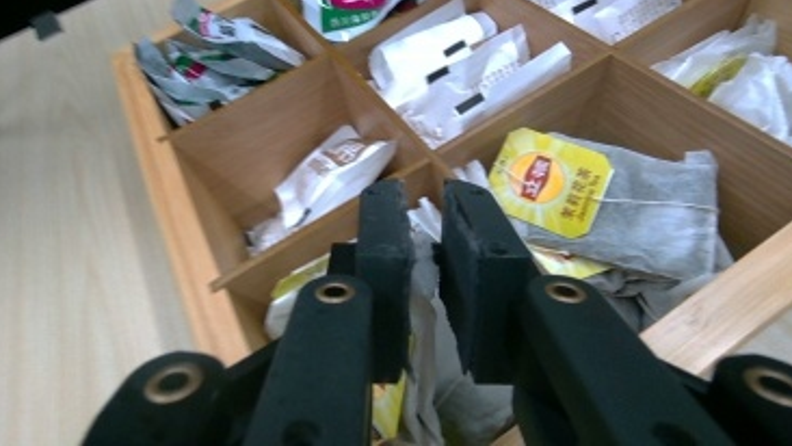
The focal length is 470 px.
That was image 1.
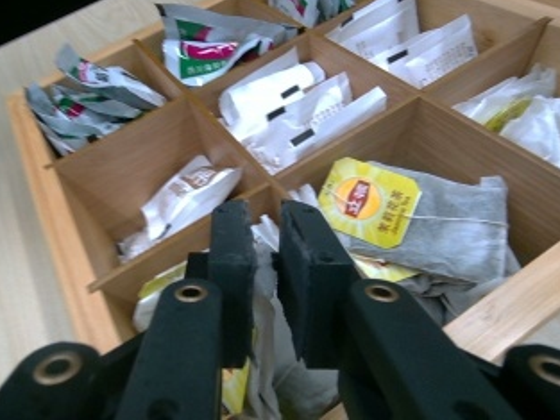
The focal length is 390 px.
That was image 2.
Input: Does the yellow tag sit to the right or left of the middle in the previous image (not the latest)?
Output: Right.
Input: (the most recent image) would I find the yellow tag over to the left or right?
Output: Right.
